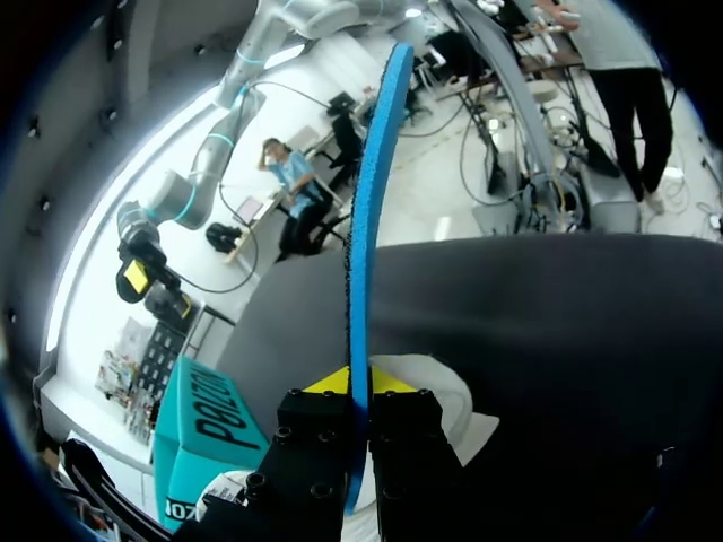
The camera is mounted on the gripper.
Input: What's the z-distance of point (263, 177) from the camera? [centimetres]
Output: 281.4
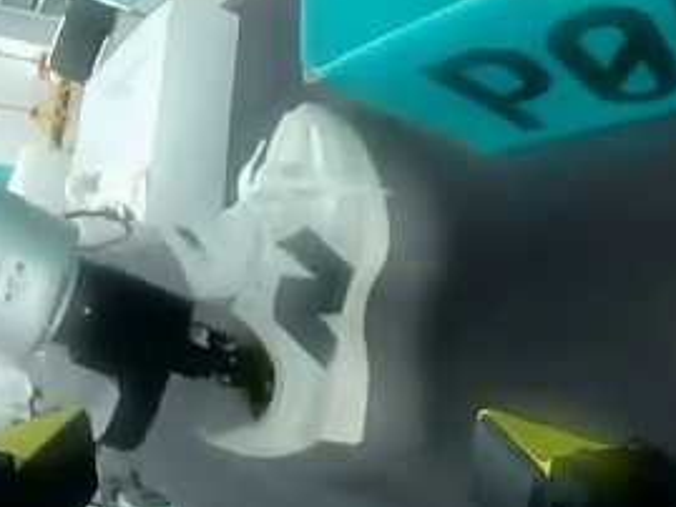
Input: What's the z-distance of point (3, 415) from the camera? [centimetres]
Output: 354.8
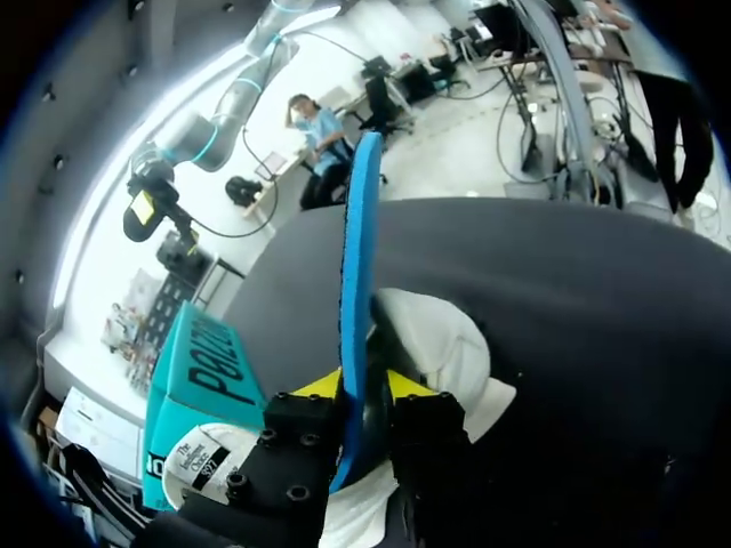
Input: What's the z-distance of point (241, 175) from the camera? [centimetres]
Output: 246.1
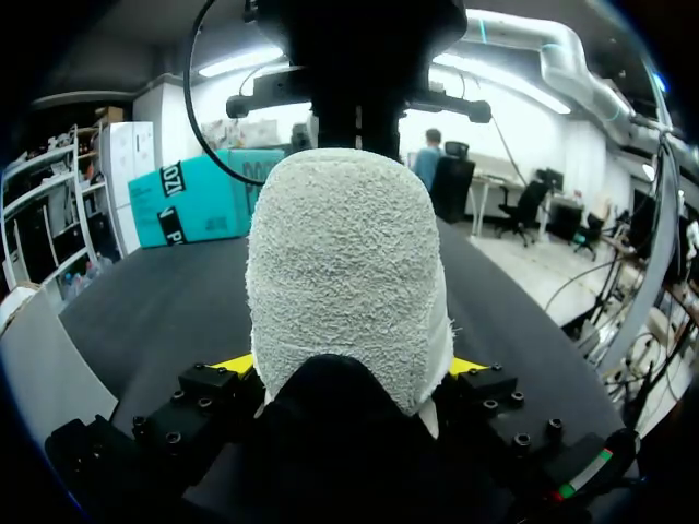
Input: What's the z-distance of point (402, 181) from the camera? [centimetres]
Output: 6.1
